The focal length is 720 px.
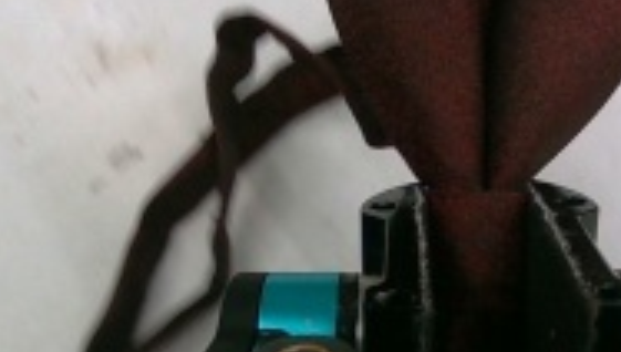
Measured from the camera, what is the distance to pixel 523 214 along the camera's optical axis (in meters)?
0.100

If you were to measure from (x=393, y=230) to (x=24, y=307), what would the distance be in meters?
0.128

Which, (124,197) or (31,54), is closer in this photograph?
(124,197)

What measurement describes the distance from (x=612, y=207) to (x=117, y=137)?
0.131 metres

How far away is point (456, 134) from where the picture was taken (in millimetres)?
102

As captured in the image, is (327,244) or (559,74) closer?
(559,74)

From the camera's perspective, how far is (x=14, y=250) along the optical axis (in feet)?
0.639

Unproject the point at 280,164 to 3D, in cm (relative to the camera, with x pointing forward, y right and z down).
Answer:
(19.2, -0.7, -0.3)

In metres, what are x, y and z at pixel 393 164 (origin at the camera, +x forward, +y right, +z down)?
(0.186, 0.022, -0.003)

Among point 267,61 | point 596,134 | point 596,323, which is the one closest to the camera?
point 596,323

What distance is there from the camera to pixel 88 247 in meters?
0.192

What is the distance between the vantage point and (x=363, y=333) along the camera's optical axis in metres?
0.078

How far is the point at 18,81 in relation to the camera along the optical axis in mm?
219

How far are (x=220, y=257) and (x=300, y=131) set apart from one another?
1.57 inches

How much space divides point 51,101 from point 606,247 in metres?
0.155

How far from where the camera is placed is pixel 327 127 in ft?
0.637

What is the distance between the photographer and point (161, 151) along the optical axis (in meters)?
0.200

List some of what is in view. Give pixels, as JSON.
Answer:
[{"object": "bow tie", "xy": [503, 4]}]
